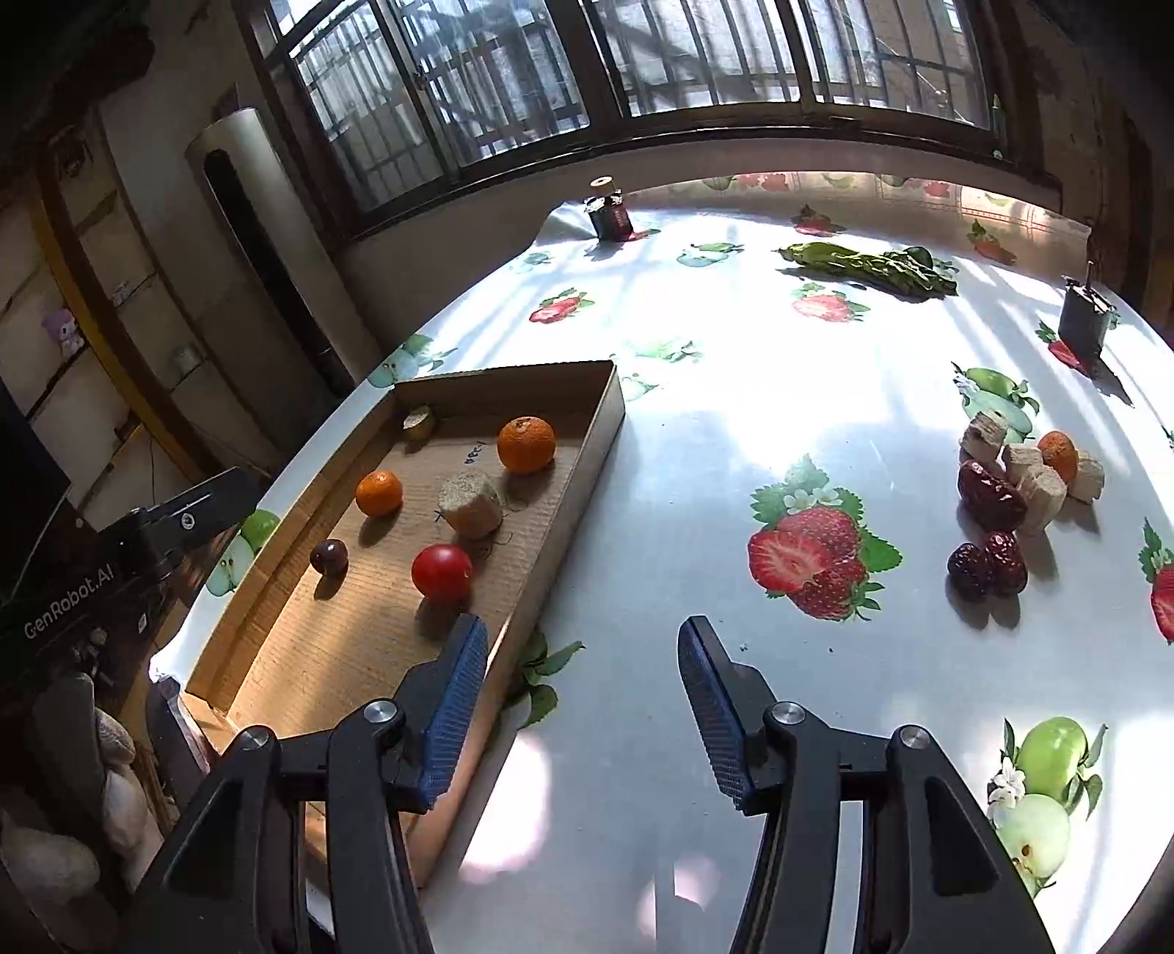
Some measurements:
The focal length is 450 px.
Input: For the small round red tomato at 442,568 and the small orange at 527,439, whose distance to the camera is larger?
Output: The small orange.
